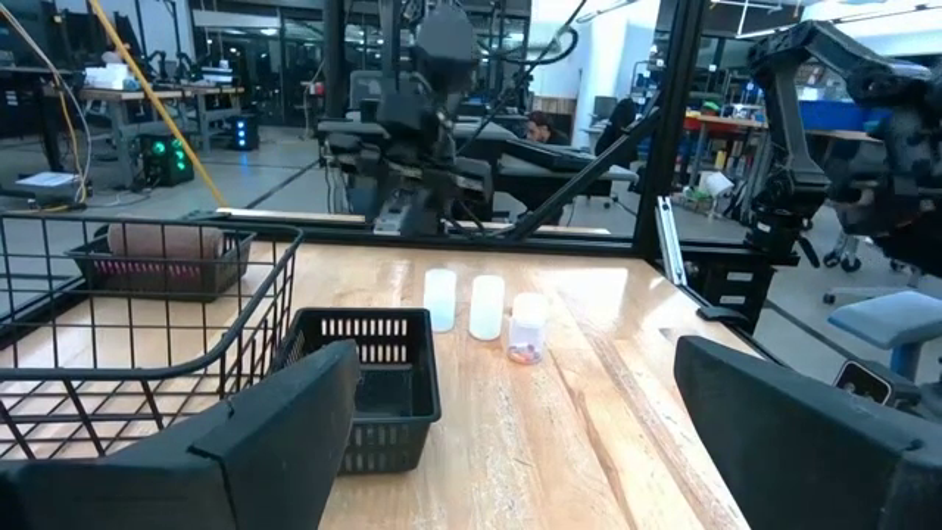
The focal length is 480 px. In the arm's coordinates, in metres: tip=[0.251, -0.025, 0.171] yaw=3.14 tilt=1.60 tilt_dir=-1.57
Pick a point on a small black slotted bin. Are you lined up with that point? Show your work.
Small black slotted bin: pixel (401, 435)
Where the gripper would land, going straight down: below the image
Error right in the image ~ -0.045 m
Error up in the image ~ 0.147 m
Image right, in the arm's axes = (cos(yaw), sin(yaw)) = (cos(3.14), sin(3.14)) = (-1.000, 0.002)
Image up, in the arm's axes = (-sin(yaw), cos(yaw)) = (-0.002, -1.000)
Move = error right * image right + error up * image up = -0.045 * (-1.000, 0.002) + 0.147 * (-0.002, -1.000) = (0.045, -0.147) m
Goal = tip + move = (0.251, -0.025) + (0.045, -0.147) = (0.296, -0.172) m
Distance to move = sqrt(0.045**2 + (-0.147)**2) = 0.154 m
Lined up (within 0.02 m)? 0.154 >= 0.02, so no
